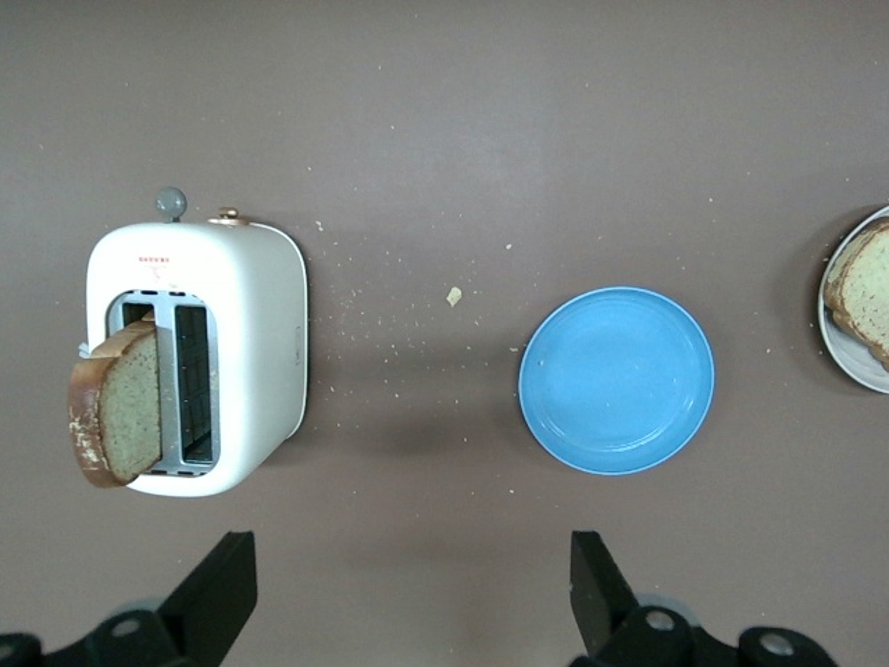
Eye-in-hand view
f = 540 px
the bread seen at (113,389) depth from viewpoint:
37 centimeters
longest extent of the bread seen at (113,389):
11 centimeters
